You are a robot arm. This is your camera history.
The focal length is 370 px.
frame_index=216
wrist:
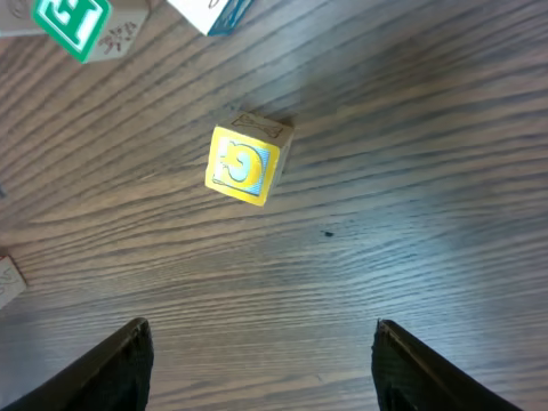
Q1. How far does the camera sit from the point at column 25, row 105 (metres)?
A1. Approx. 0.207 m

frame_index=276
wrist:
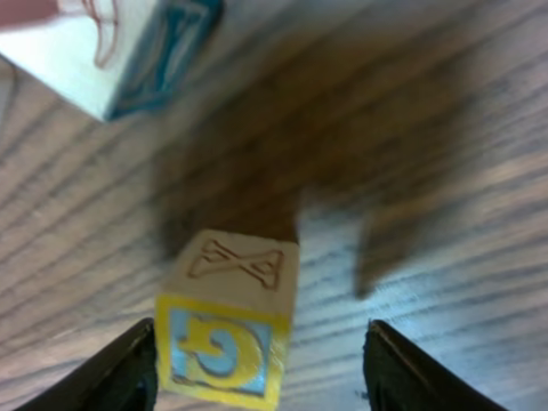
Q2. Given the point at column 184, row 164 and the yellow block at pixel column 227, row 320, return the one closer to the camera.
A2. The yellow block at pixel column 227, row 320

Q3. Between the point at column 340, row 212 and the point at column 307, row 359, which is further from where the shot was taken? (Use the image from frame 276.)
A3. The point at column 307, row 359

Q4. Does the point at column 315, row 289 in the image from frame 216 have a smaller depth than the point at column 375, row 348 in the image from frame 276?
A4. No

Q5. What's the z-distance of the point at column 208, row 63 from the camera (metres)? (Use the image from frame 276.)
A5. Approx. 0.086 m

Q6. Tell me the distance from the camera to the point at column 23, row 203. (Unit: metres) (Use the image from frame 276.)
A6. Approx. 0.108 m

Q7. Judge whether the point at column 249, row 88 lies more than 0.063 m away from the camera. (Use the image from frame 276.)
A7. Yes

